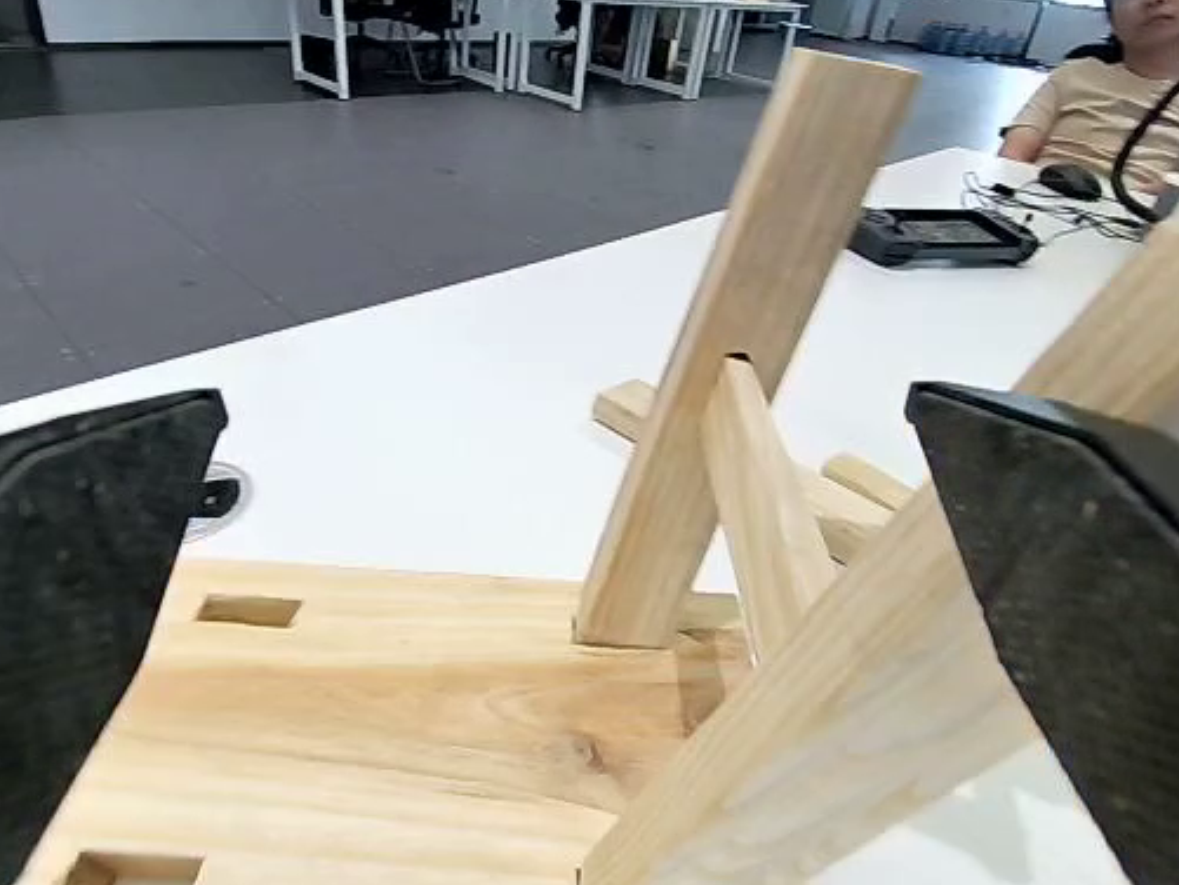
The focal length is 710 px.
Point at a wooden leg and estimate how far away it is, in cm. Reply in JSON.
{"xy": [834, 116], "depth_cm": 19.4}
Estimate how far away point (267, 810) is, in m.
0.202
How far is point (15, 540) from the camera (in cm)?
6.3
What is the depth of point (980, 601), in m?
0.080
